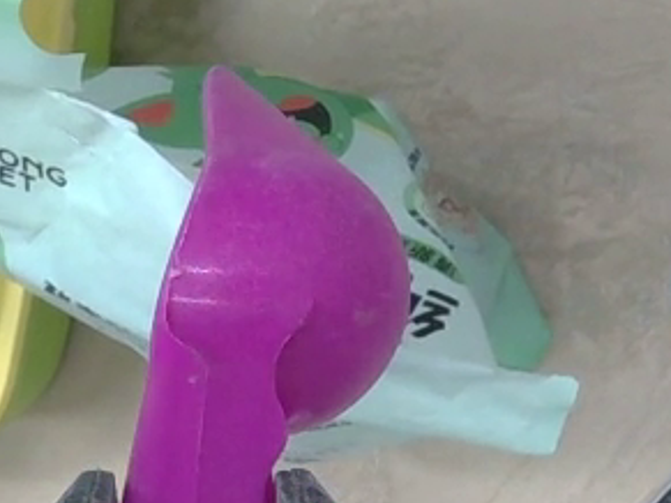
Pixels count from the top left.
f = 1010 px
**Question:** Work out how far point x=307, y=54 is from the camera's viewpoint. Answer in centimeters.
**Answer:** 52.5 centimeters

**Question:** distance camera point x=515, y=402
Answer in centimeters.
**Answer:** 32.5 centimeters

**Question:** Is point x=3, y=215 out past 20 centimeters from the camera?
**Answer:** Yes

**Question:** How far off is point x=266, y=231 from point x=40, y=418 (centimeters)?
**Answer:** 41.7 centimeters

